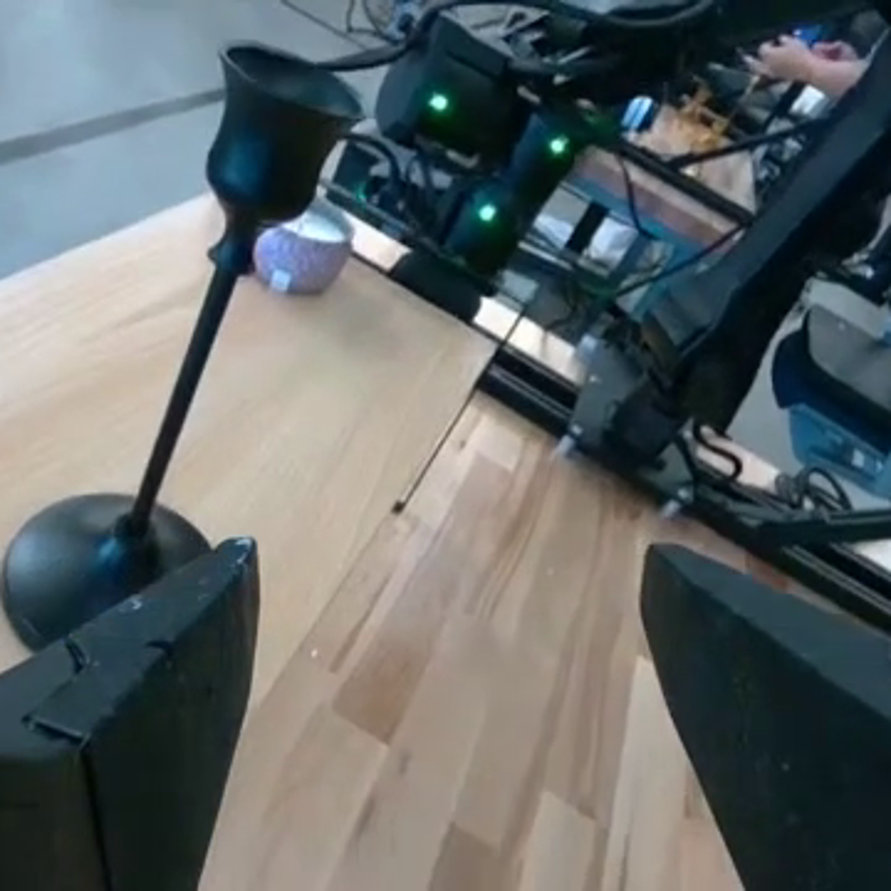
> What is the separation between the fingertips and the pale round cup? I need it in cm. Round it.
About 34 cm.
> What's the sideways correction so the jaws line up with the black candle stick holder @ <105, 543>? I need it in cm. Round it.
9 cm left.
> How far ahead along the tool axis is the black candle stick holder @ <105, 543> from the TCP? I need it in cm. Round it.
About 12 cm.
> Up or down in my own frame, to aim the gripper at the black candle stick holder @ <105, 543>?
Down.
